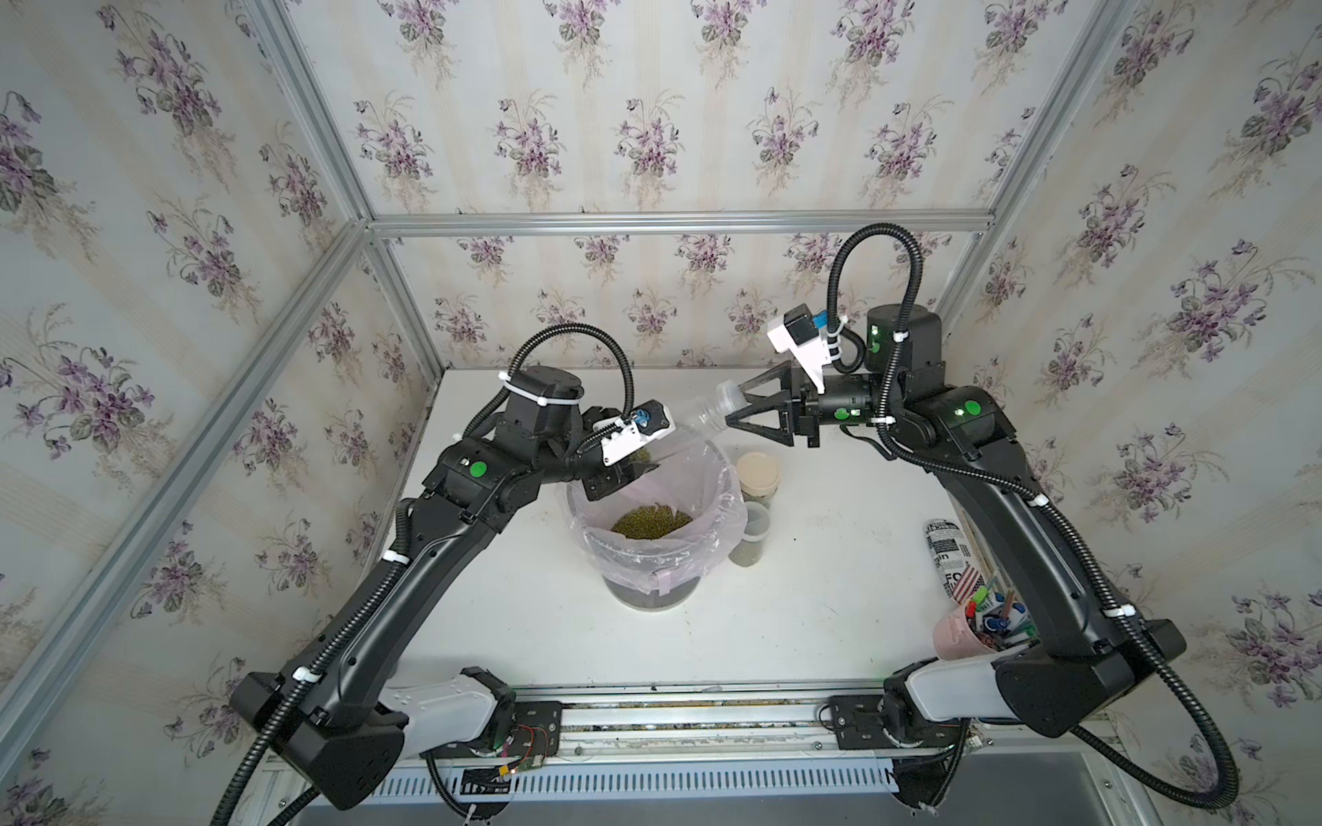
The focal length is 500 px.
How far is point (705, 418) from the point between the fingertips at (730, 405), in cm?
3.8
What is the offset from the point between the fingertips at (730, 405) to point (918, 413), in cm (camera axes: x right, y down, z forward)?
16.4, 1.0, -12.6
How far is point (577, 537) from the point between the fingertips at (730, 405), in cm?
26.9
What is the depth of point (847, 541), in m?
0.95
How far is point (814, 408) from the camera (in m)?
0.53
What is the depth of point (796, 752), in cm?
73.1
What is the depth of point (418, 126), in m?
0.85
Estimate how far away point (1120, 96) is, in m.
0.74
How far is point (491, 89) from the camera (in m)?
0.82
